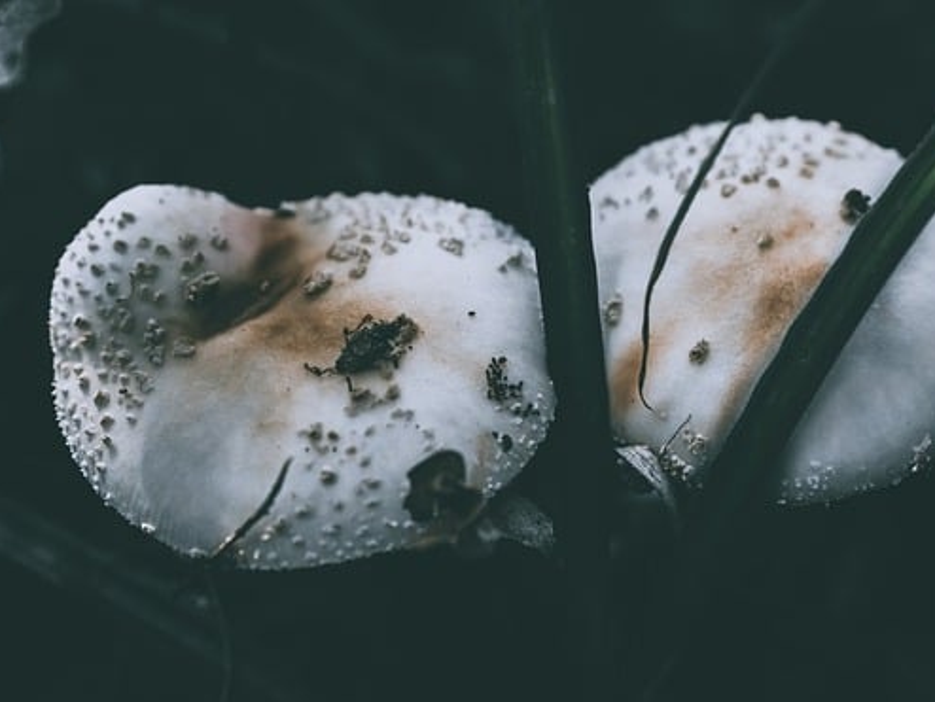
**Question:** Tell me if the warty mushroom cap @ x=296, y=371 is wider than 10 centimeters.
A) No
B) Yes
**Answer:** A

